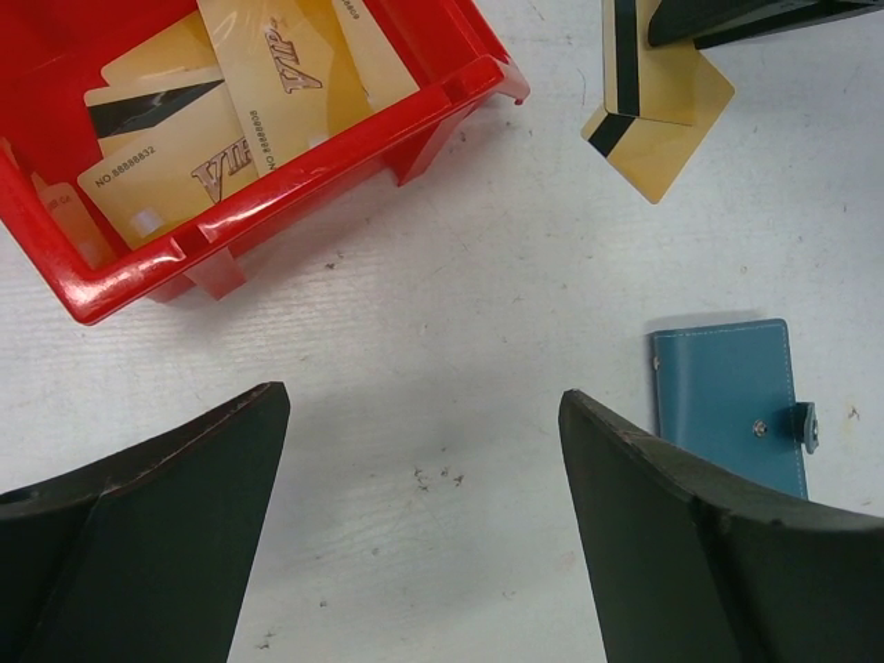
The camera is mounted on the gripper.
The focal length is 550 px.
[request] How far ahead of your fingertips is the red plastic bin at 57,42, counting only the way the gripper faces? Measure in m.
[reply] ~0.124m
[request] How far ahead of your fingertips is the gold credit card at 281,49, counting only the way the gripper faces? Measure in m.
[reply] ~0.147m
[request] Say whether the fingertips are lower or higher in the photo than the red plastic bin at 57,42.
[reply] lower
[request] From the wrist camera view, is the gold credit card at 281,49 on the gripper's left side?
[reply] yes
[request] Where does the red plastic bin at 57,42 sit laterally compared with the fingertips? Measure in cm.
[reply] left by 13.6cm
